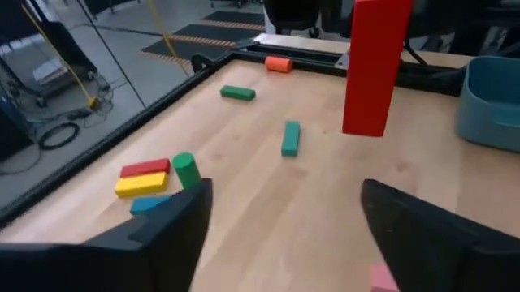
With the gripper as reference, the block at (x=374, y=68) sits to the right.
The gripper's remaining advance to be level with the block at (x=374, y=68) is five centimetres.
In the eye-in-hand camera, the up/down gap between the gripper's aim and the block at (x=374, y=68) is five centimetres up.
